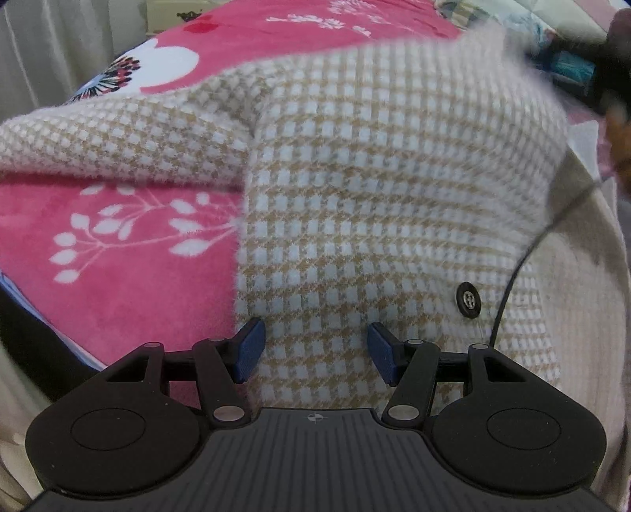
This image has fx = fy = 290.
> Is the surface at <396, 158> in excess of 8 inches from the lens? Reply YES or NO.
NO
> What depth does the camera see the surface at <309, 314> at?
about 0.136 meters
